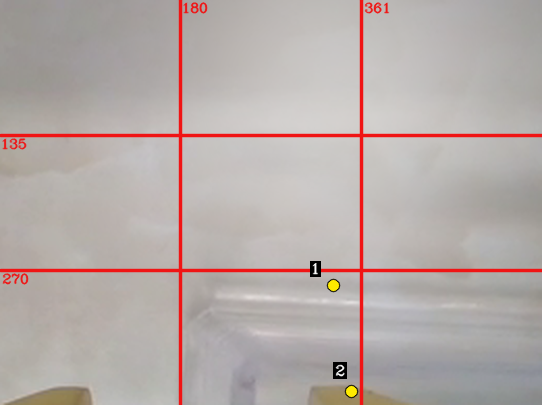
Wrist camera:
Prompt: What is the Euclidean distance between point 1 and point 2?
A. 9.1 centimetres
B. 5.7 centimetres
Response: B. 5.7 centimetres

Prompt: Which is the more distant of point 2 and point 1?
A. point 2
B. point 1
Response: B. point 1

